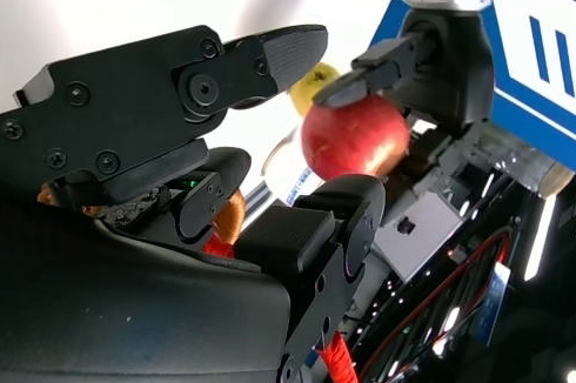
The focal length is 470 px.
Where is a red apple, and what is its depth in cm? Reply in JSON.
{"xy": [361, 138], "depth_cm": 31.6}
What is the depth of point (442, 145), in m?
0.34
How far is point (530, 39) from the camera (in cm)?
111.4
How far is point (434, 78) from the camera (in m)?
0.35
